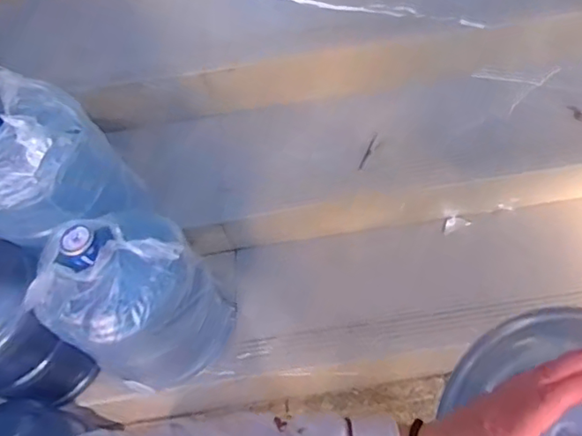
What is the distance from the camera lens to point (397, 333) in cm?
128.5

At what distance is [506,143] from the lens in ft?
4.348

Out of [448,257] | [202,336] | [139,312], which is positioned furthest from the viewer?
[448,257]

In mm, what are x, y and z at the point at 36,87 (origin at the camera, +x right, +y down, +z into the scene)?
(-459, -244, 1040)

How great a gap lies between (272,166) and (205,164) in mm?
175

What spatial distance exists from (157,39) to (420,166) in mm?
768

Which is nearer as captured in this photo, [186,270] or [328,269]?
[186,270]

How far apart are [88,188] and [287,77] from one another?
57.9 centimetres

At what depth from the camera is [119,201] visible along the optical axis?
47.96 inches

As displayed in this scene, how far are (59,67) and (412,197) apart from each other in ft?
3.113

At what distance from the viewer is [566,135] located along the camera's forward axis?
4.226 ft

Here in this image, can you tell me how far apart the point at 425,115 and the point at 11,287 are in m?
0.972

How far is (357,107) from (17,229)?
0.791 metres

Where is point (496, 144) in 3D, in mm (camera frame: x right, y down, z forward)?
(522, -187, 1331)

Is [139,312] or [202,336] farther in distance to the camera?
[202,336]

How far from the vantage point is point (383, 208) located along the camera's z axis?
4.620ft

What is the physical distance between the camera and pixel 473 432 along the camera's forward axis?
1.271 feet

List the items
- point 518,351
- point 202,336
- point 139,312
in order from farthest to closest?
point 202,336 → point 139,312 → point 518,351

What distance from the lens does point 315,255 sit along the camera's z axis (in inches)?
57.40

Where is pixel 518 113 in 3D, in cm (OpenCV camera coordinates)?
(57.5, -26.3, 131.1)

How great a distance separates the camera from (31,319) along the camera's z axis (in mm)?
1092

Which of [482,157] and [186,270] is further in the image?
[482,157]

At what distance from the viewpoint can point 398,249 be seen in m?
1.430
